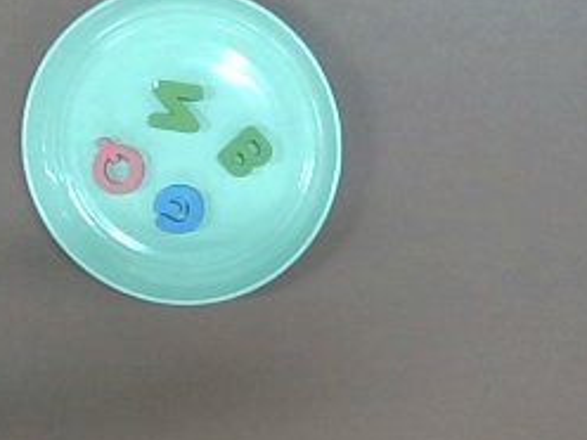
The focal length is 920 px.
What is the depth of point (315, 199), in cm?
58.1
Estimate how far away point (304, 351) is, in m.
0.622
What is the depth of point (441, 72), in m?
0.581
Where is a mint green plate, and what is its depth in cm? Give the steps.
Location: (105, 230)
Opposite edges: (22, 145), (344, 145)
Size in pixels = 344 - 22 = 322 px
Actual size: about 19.9 cm
Distance from the camera = focal length * actual size / size in pixels = 920 * 19.9 / 322 = 56.9 cm
